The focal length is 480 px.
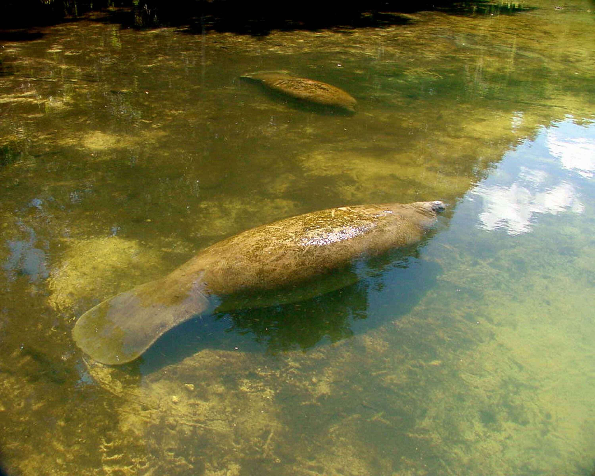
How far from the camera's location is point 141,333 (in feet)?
9.62

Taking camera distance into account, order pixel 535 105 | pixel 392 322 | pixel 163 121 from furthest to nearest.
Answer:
pixel 535 105, pixel 163 121, pixel 392 322

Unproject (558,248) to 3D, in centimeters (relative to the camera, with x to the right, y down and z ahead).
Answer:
(224, 9, 412)

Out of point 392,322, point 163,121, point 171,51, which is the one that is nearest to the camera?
point 392,322

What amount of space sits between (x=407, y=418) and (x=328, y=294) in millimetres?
1061

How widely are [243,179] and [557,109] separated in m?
5.18

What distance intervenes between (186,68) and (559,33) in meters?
9.67

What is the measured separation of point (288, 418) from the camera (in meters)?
2.67

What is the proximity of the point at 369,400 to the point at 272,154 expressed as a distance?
3279 millimetres

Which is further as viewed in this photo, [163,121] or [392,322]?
[163,121]

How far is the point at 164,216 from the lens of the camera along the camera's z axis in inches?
168

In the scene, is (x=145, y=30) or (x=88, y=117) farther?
(x=145, y=30)

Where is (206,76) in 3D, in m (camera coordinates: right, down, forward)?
(-1.45, -2.57, 7.61)

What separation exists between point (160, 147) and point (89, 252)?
6.56 feet

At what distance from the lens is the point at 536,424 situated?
2.71 meters

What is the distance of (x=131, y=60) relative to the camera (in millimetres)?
8250

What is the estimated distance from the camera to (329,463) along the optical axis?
2455 millimetres

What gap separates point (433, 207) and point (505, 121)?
3102 mm

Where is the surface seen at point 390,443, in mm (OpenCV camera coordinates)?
(499, 1099, 2559)

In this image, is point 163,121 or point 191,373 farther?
point 163,121

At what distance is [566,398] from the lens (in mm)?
2848

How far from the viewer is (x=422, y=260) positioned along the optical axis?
12.7ft

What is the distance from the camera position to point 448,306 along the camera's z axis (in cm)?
346
